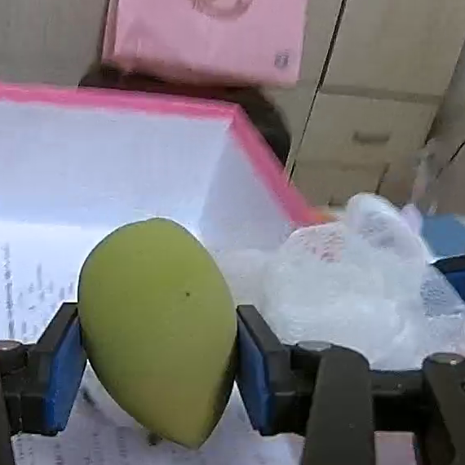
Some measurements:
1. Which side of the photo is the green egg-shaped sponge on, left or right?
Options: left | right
left
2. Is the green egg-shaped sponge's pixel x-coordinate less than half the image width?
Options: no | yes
yes
